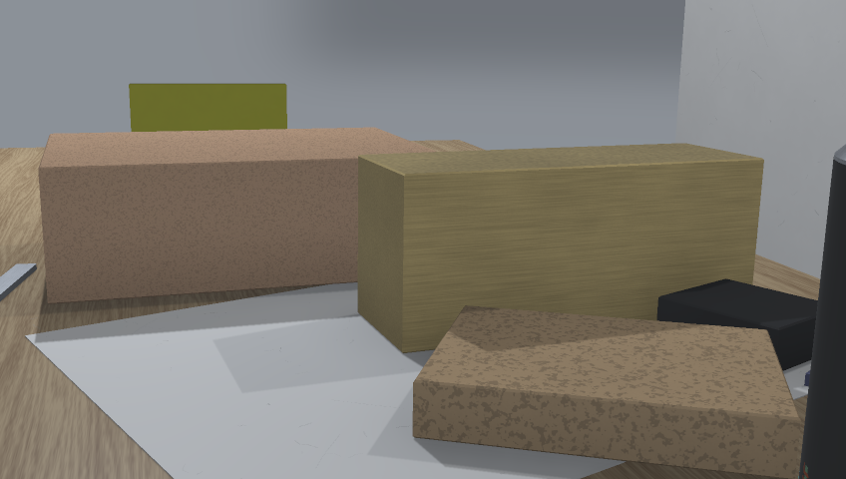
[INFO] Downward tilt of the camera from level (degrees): 13
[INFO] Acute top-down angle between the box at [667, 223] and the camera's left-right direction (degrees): 21
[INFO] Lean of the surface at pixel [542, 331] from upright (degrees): 90
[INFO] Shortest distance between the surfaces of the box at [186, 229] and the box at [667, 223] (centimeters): 5.6
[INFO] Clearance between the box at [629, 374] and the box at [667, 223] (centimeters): 0.6
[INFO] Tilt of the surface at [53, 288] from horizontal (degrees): 90
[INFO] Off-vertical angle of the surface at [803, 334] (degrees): 0
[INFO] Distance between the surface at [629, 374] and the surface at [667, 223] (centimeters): 14.5
